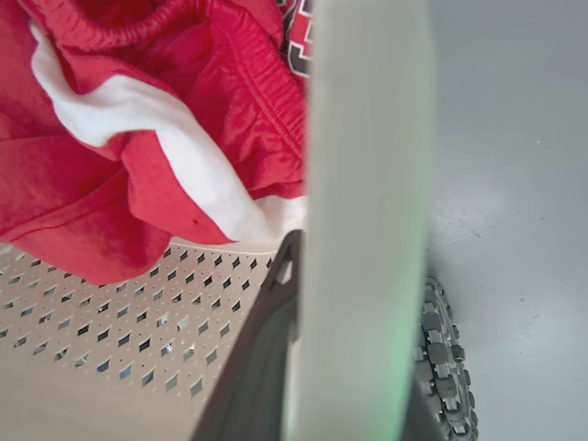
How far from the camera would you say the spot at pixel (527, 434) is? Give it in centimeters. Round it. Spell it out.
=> Fifty-eight centimetres
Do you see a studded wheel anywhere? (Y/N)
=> Y
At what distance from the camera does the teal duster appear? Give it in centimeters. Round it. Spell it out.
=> Can't see any teal duster
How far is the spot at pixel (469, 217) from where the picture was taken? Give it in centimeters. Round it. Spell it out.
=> Forty-three centimetres
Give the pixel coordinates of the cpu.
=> Can't see any cpu
